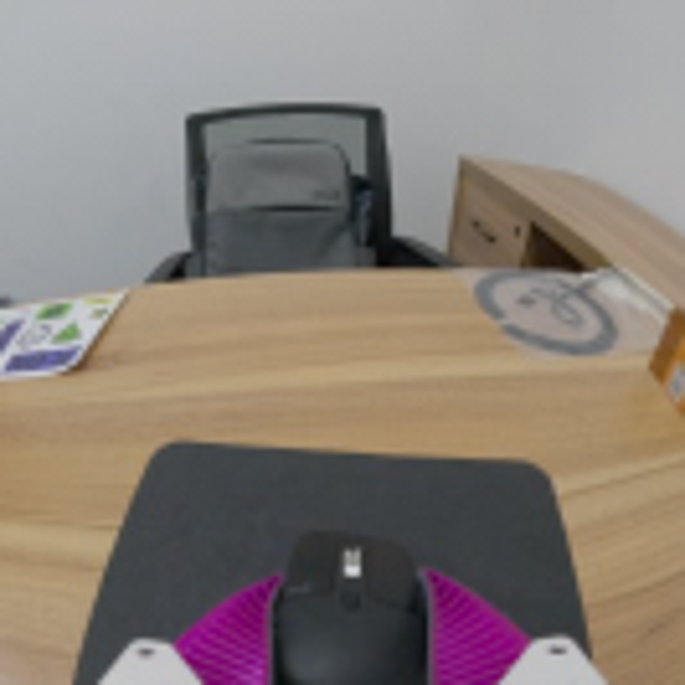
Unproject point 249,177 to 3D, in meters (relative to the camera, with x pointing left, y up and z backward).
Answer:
(0.169, 0.306, -0.777)

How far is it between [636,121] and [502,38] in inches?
22.25

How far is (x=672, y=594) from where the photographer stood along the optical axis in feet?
0.592

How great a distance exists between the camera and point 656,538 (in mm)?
215

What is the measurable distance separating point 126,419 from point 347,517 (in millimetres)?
173

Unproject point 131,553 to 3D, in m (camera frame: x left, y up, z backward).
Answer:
(0.115, -0.108, -0.203)

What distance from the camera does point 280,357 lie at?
354 mm

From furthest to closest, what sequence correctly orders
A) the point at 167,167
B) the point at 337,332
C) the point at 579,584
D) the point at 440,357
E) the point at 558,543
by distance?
the point at 167,167
the point at 337,332
the point at 440,357
the point at 558,543
the point at 579,584

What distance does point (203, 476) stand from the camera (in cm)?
25.0

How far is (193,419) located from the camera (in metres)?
0.293

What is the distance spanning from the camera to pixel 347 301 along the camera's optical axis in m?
0.432

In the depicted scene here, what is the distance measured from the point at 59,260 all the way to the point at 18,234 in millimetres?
225

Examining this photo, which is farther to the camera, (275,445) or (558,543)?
(275,445)

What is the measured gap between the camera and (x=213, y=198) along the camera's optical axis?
30.31 inches

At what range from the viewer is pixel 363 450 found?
0.903 feet

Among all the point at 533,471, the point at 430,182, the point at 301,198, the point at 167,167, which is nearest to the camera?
the point at 533,471

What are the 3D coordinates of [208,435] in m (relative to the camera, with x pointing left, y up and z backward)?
(0.088, -0.058, -0.282)

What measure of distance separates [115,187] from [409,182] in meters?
1.027

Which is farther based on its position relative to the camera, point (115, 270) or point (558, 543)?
point (115, 270)

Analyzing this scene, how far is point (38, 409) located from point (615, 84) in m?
1.562

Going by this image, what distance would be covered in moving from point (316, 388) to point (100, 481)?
16.4 cm

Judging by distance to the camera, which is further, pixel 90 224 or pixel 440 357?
pixel 90 224

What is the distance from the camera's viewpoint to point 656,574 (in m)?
0.194
